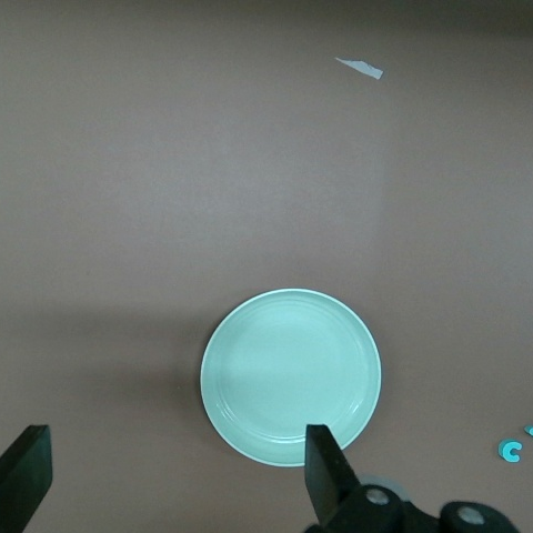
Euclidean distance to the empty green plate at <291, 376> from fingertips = 344 millimetres
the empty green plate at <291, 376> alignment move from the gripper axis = right: 106 millimetres / down: 85 millimetres
